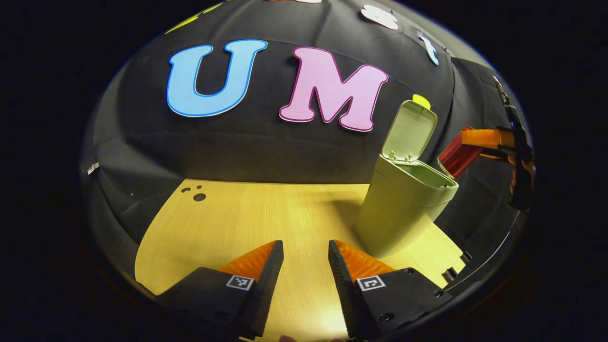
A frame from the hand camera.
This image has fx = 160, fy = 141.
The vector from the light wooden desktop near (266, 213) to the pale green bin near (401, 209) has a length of 395mm.
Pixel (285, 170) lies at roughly 595mm from the camera.
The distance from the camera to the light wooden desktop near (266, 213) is 472mm.
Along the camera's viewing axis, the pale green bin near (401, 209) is 270mm out.
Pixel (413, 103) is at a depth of 278mm.
